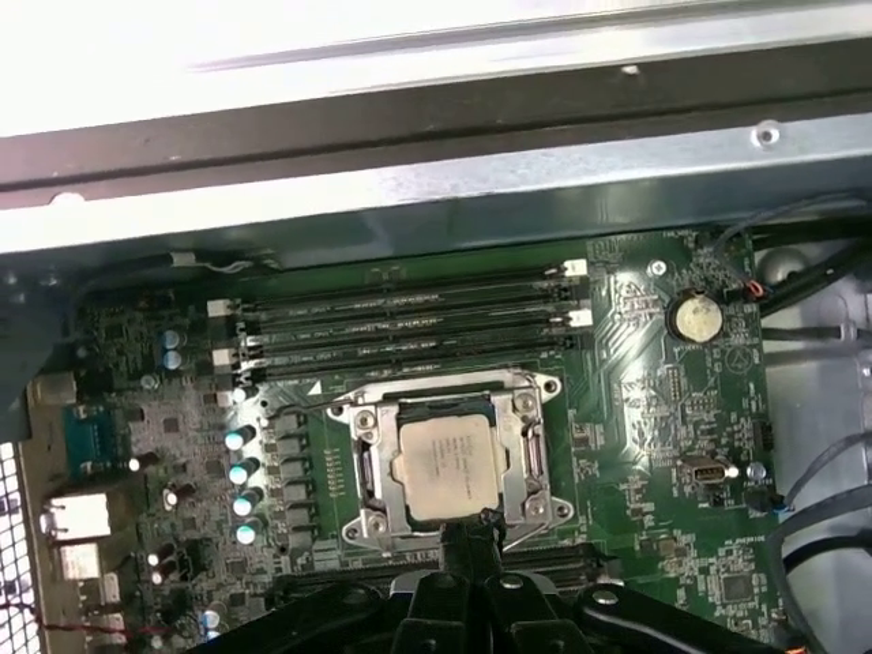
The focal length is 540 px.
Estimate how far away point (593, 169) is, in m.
0.087
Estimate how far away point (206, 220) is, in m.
0.089
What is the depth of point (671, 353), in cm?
24.0
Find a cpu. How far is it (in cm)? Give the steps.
Location: (446, 466)
Edges: (393, 473), (499, 463)
Size in pixels = √((499 − 393)² + (473 − 463)²) = 106 px
Physical size ≈ 4.6 cm
Depth = focal length × physical size / size in pixels = 540 × 4.6 / 106 = 23.4 cm
